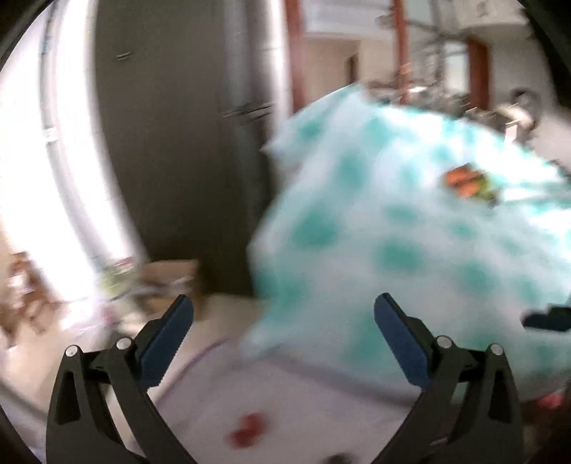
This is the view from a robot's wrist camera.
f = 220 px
distant one of the point at (471,255), the point at (245,225): point at (245,225)
the point at (294,95) camera distance (cm): 118
nearest to cam (the point at (231,159)|the point at (327,158)): point at (327,158)
the point at (235,157) depth (cm): 69
the point at (242,124) depth estimate (cm): 63
